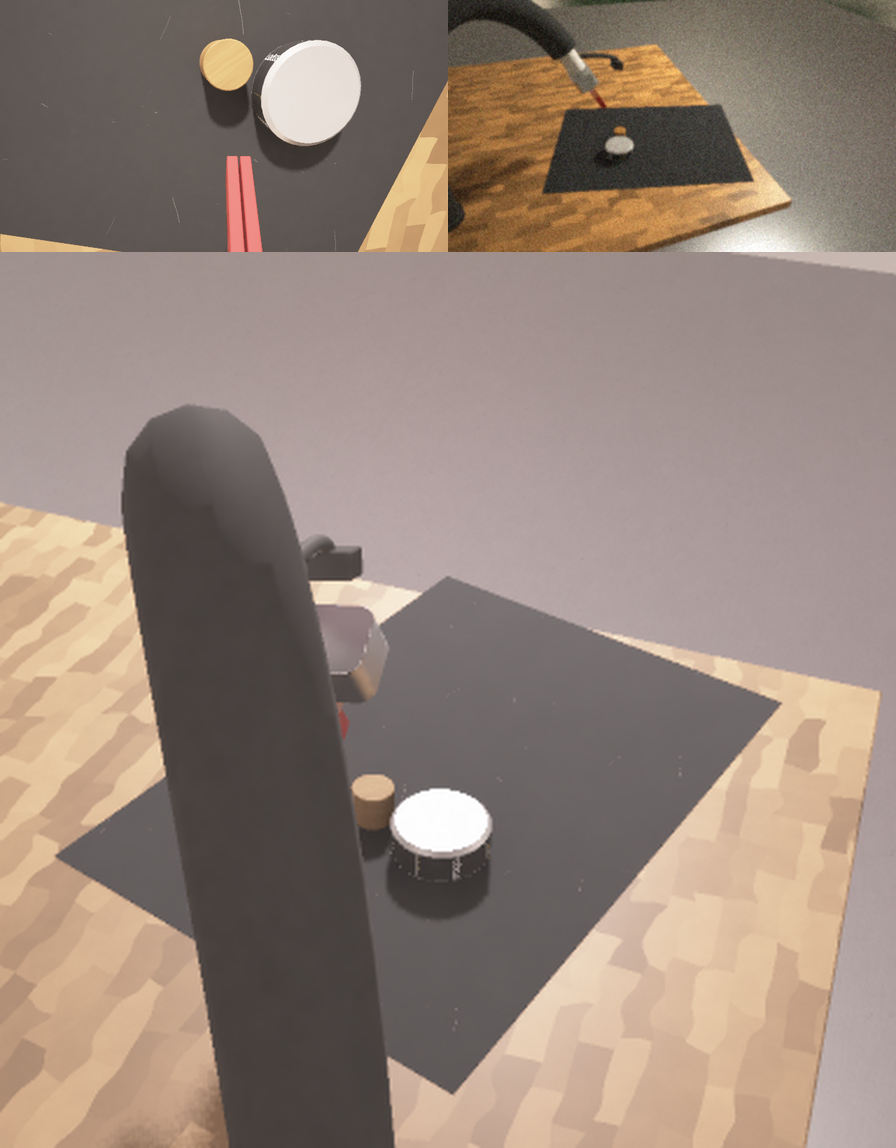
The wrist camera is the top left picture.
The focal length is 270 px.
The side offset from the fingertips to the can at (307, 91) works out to 2.4 inches right.
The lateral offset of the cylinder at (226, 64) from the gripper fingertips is 0.1 inches left.
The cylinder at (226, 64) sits 7.5 inches from the camera.
